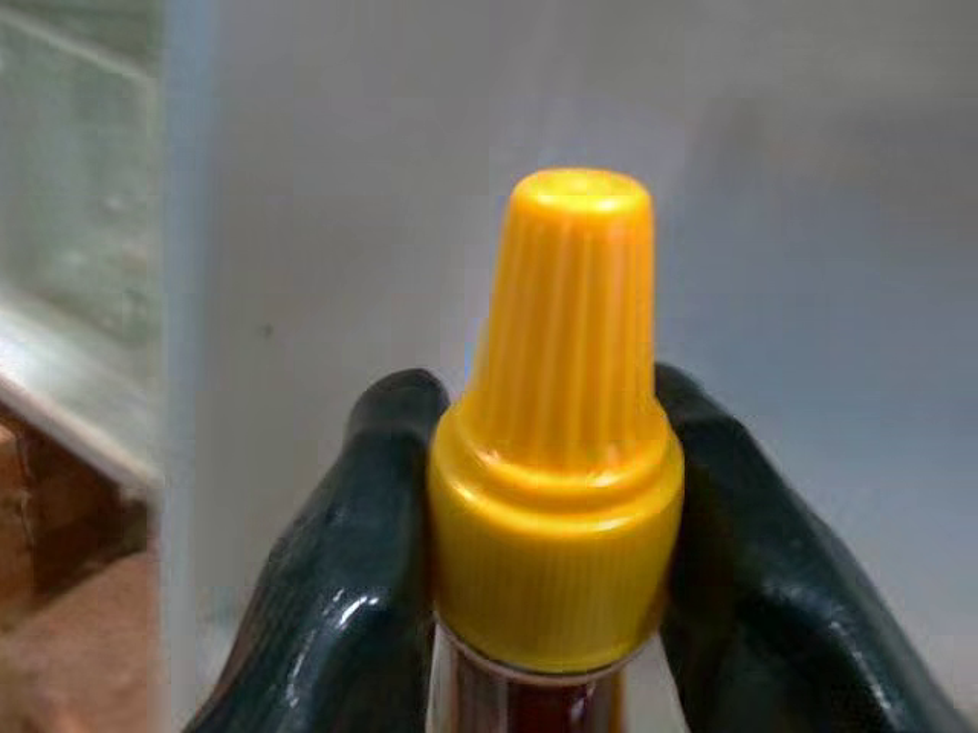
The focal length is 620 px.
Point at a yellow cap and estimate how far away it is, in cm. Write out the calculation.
Position in the image: (560, 443)
Edges: (556, 168), (556, 675)
Apparent span = 675 - 168 = 507 px
Actual span ~ 5.3 cm
Depth = focal length * actual span / apparent span = 620 * 5.3 / 507 = 6.5 cm
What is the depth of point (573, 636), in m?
0.06
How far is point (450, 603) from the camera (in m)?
0.07
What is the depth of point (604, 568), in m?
0.06
